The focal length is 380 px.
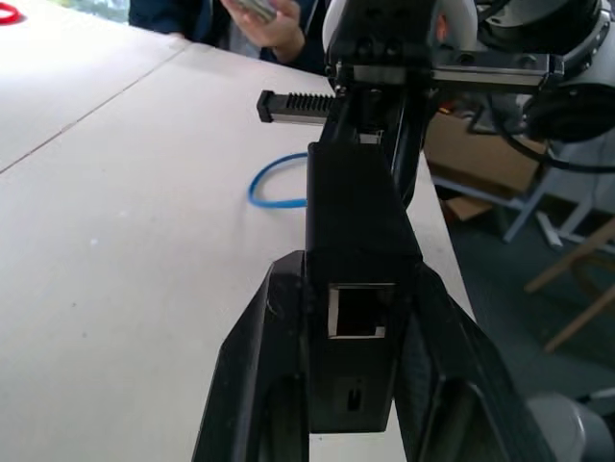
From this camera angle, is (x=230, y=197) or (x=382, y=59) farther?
(x=230, y=197)

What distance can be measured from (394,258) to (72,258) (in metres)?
0.256

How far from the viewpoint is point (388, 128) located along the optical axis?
141 mm

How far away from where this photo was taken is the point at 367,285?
71 millimetres

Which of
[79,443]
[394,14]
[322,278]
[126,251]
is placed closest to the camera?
[322,278]

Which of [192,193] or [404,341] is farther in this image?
[192,193]

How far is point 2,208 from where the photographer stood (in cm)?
27.6

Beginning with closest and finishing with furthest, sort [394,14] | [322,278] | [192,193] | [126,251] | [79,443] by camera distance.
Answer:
[322,278], [394,14], [79,443], [126,251], [192,193]

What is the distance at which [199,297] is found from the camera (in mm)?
251

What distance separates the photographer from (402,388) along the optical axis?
77 millimetres

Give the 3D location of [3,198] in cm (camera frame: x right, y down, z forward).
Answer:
(-23.1, -2.6, 28.4)

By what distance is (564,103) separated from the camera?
9.90 inches

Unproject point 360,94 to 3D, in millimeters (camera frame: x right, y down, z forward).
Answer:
(20, -52, 143)

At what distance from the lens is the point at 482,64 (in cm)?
13.4

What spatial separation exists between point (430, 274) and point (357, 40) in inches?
3.77

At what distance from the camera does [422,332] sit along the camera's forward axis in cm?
6.6

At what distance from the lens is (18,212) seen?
277 millimetres

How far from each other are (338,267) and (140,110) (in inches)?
17.32

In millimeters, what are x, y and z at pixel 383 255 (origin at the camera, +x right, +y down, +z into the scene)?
(14, 4, 70)

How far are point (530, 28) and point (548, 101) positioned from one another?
5.0 cm

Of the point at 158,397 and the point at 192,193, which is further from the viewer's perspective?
the point at 192,193

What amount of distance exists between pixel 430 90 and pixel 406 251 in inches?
3.69

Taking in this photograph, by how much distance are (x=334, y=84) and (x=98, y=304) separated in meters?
0.193
